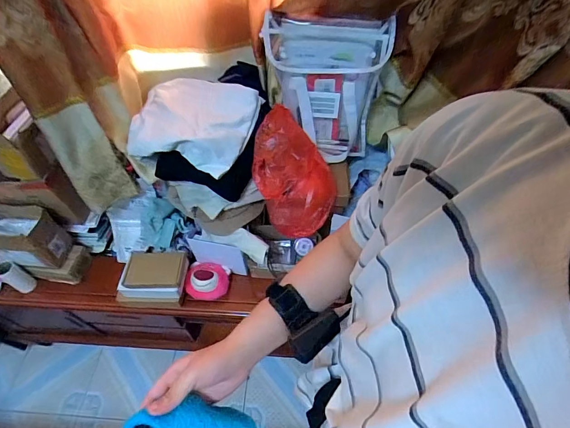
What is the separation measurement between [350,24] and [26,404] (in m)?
1.711

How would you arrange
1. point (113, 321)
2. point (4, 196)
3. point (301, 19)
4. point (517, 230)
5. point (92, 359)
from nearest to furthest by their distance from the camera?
point (517, 230) < point (301, 19) < point (4, 196) < point (113, 321) < point (92, 359)

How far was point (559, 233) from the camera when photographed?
6.32 inches

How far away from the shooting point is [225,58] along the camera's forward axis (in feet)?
2.767

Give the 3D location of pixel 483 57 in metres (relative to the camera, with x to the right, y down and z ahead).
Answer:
(0.384, -0.303, 0.650)

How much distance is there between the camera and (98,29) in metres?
0.686

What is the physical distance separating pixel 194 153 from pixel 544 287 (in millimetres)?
654

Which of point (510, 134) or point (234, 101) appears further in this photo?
point (234, 101)

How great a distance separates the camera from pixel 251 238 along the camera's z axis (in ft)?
2.560

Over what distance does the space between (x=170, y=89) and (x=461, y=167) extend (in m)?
0.762

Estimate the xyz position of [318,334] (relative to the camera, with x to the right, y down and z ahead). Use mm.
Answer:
(41, 149, 414)

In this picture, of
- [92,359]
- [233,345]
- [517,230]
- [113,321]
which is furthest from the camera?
[92,359]

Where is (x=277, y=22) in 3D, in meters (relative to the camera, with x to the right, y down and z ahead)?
(-0.016, -0.404, 0.708)

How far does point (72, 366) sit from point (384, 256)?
5.199 ft

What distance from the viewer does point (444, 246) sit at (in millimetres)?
218

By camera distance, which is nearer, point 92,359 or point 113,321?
point 113,321

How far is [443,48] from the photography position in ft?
2.245

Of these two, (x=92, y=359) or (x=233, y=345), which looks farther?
(x=92, y=359)

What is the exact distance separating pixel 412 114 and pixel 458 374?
628 mm

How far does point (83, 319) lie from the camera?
113.0 centimetres

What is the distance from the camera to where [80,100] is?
2.217 feet

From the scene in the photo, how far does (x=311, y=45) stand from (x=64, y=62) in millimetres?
491

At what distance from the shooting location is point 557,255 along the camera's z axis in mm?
157
